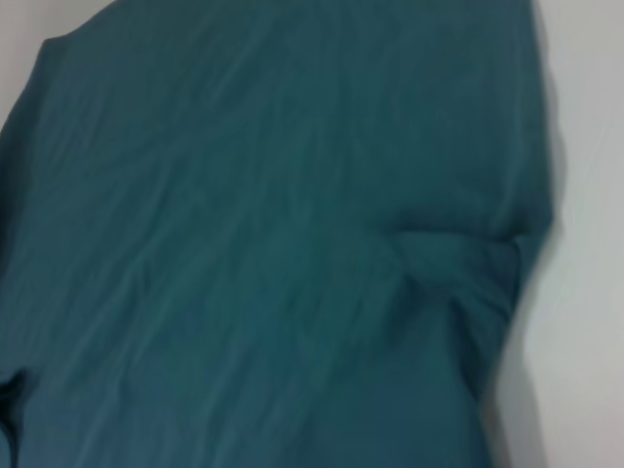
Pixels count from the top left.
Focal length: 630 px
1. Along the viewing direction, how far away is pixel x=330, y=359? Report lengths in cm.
Looks like 27.4cm.
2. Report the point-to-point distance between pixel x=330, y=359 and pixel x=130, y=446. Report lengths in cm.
12.2cm or so.
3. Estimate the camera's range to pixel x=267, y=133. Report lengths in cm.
It's roughly 39.2cm from the lens.
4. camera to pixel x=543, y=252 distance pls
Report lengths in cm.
Roughly 24.3cm.
